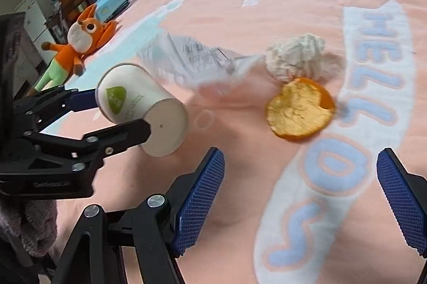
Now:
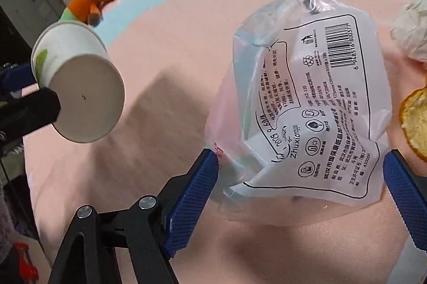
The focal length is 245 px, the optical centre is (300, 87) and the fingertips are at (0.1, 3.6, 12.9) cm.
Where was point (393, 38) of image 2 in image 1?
[267, 68]
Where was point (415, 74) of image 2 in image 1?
[277, 88]
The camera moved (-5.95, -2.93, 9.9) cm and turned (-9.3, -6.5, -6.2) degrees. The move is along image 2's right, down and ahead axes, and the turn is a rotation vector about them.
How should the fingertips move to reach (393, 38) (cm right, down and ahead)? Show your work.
Match in image 1: (267, 68)
Lens distortion: too large to triangulate
Depth by eye ≈ 13.8 cm
Right of the camera ≈ 5.6 cm
Down from the camera ≈ -2.9 cm
Offset = (right, down, depth) - fingertips = (5.6, -2.9, 13.8) - (0.1, 3.6, 12.9) = (5.5, -6.5, 0.9) cm
Between the fingers? no
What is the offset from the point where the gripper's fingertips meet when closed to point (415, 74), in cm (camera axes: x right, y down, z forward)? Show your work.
Match in image 1: (277, 88)
Lens distortion: too large to triangulate
Depth by eye ≈ 15.3 cm
Right of the camera ≈ 7.8 cm
Down from the camera ≈ -0.8 cm
Offset = (right, down, depth) - fingertips = (7.8, -0.8, 15.3) - (0.1, 3.6, 12.9) = (7.7, -4.4, 2.4) cm
Between the fingers? no
